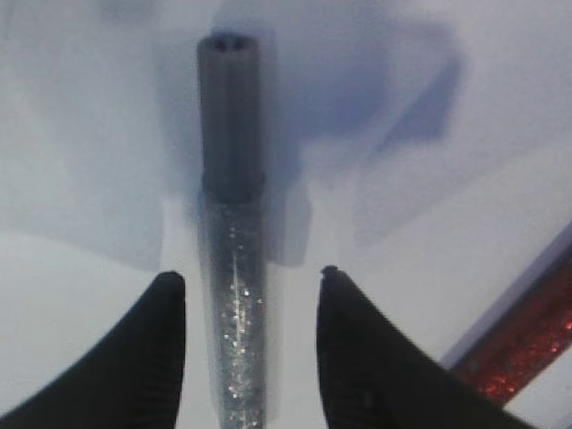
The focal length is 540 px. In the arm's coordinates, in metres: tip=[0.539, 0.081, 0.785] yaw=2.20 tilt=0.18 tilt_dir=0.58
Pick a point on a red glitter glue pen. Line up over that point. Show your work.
Red glitter glue pen: at (540, 330)
Where the gripper would land: (253, 271)
Offset right in the image ≈ 0.075 m
Offset up in the image ≈ -0.021 m
Image right, in the arm's axes = (cos(yaw), sin(yaw)) = (cos(2.20), sin(2.20)) = (-0.589, 0.808)
Image up, in the arm's axes = (-sin(yaw), cos(yaw)) = (-0.808, -0.589)
Move = offset right · image right + offset up · image up = 0.075 · (-0.589, 0.808) + (-0.021) · (-0.808, -0.589) = (-0.027, 0.073) m
Target = tip + move = (0.539, 0.081) + (-0.027, 0.073) = (0.512, 0.154) m
Distance to move = √((-0.027)² + 0.073²) = 0.078 m
Lined up already (within 0.02 m)? 0.078 ≥ 0.02, so no
